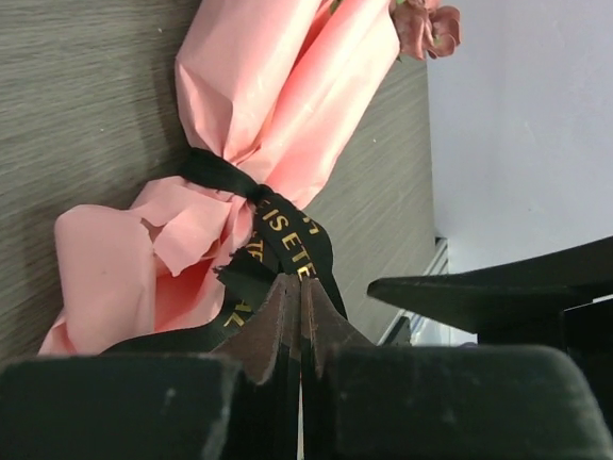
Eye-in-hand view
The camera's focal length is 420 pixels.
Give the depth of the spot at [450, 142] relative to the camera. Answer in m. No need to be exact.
Around 0.64 m.
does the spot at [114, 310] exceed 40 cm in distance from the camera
no
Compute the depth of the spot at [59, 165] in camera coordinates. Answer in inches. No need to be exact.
It's 7 in away.
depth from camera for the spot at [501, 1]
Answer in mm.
About 529 mm.
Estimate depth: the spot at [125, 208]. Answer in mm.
That's 219 mm.
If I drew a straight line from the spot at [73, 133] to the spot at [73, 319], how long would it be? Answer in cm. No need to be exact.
I'd say 9 cm.
